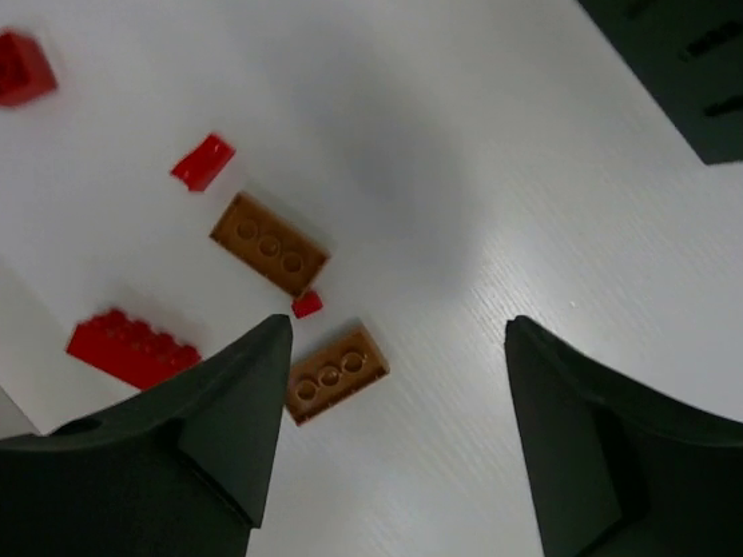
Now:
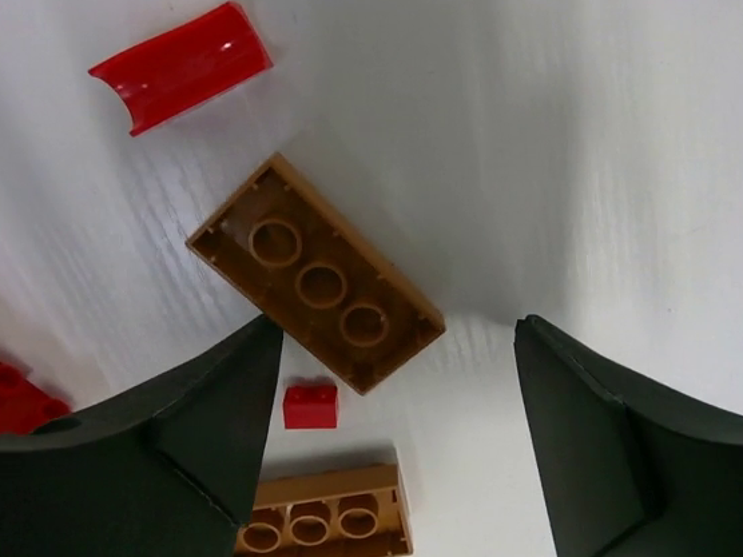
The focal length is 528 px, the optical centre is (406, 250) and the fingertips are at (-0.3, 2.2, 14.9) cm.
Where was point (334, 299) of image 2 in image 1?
[276, 253]
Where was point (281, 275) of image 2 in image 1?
[251, 245]
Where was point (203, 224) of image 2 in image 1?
[215, 226]
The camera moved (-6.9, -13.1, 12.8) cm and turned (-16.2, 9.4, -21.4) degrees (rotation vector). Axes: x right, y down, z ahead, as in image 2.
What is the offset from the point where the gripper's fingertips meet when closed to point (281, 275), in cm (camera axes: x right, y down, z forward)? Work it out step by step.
Match in image 1: (251, 245)
Lens distortion: small
Corrected for the turn = (251, 245) rotated by (16.2, -9.4, 21.4) degrees = (184, 6)
Shift in y = 6 − 275 = -269 px
Pixels from centre = 6 − 250 = -244 px
Depth = (focal length × move down − pixels from centre × move ahead) / shift = (528 × (-13.1) − (-244) × 12.8) / (-269) = (-6916.8 − (-3123.2)) / (-269) = -3793.6 / (-269) = 14.1 cm
Right of the camera = (x − centre x) × depth / focal length = (281 − 406) × 14.1 / 528 = -3.3 cm
Down from the camera = (y − centre y) × depth / focal length = (275 − 250) × 14.1 / 528 = 0.7 cm
From the fingertips = (right, down, depth) − fingertips = (-3.3, 0.7, 14.1) − (-0.3, 2.2, 14.9) = (-3.0, -1.5, -0.8) cm
Between the fingers? maybe
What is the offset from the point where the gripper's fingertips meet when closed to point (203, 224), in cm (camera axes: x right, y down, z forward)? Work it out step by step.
Match in image 1: (215, 226)
Lens distortion: small
Corrected for the turn = (215, 226) rotated by (16.2, -9.4, 21.4) degrees = (148, -34)
Shift in y = -34 − 224 = -258 px
Pixels from centre = -34 − 250 = -284 px
Depth = (focal length × move down − pixels from centre × move ahead) / shift = (528 × (-13.1) − (-284) × 12.8) / (-258) = (-6916.8 − (-3635.2)) / (-258) = -3281.6 / (-258) = 12.7 cm
Right of the camera = (x − centre x) × depth / focal length = (203 − 406) × 12.7 / 528 = -4.9 cm
Down from the camera = (y − centre y) × depth / focal length = (224 − 250) × 12.7 / 528 = -0.6 cm
From the fingertips = (right, down, depth) − fingertips = (-4.9, -0.6, 12.7) − (-0.3, 2.2, 14.9) = (-4.6, -2.8, -2.2) cm
Between the fingers? no
